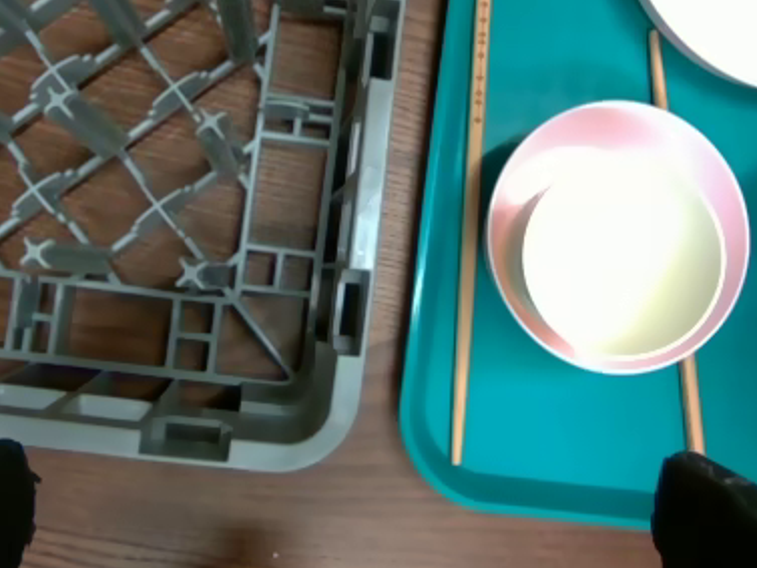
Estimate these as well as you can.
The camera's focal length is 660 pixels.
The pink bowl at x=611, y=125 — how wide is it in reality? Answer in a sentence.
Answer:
The real-world width of the pink bowl at x=611, y=125 is close to 11.5cm.
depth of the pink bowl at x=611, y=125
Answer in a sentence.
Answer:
The pink bowl at x=611, y=125 lies at roughly 28.8cm from the camera.
